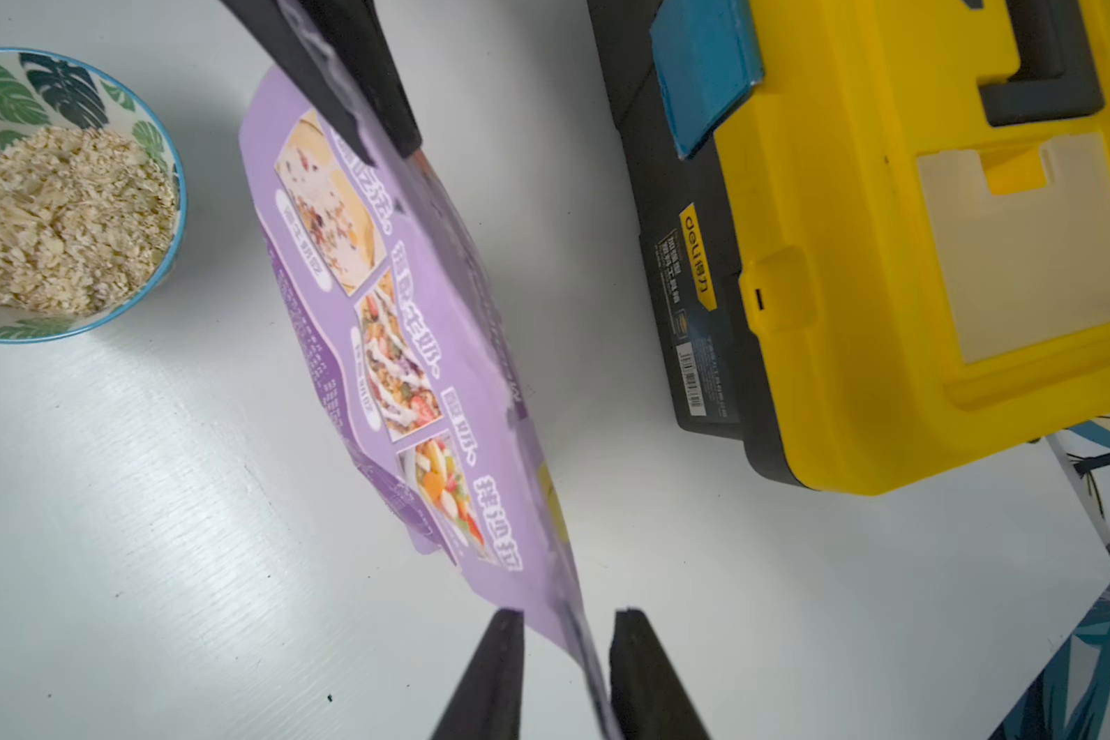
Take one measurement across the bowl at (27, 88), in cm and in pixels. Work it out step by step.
Actual size ≈ 12.1 cm
Edge pixels: (47, 51), (47, 340)
Size in pixels = 340 - 51 = 289 px
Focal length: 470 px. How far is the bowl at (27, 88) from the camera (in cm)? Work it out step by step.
Depth = focal length * actual size / size in pixels = 470 * 12.1 / 289 = 19.7 cm
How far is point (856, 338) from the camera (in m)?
0.16
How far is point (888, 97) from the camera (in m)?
0.16
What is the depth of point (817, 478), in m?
0.18
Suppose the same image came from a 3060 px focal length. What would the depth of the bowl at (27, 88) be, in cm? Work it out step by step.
Depth = focal length * actual size / size in pixels = 3060 * 12.1 / 289 = 128.1 cm
